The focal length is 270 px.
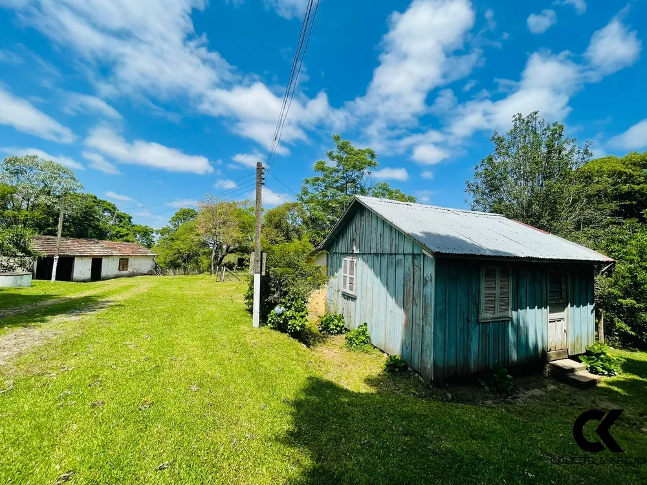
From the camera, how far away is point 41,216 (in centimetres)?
2970

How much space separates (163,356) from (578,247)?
12405 millimetres

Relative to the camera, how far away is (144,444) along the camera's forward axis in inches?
130

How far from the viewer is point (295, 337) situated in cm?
882

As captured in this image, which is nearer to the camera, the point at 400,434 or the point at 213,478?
the point at 213,478

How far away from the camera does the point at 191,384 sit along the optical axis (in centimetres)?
495

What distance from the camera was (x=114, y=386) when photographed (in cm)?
457

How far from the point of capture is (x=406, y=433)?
4.00 meters

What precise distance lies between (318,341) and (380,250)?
3644 mm

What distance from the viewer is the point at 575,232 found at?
55.9 ft

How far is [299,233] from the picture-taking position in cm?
3362

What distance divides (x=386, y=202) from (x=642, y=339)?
11.1 meters

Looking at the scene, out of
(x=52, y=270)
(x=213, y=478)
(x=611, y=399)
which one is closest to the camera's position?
(x=213, y=478)

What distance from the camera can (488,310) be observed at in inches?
266

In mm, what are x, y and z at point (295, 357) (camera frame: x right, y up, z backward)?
(-700, -2874, -6832)

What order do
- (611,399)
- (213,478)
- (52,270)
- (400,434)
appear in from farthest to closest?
(52,270)
(611,399)
(400,434)
(213,478)

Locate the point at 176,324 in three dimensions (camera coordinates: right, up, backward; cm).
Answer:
(-463, -261, -867)

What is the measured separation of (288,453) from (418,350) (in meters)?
4.15

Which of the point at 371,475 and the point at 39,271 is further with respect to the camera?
the point at 39,271

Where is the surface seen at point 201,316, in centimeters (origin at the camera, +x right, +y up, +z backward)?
(-443, -269, -996)

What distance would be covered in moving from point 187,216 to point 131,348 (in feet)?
154

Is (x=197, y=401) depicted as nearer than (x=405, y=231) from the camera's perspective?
Yes

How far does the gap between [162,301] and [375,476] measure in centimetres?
1243
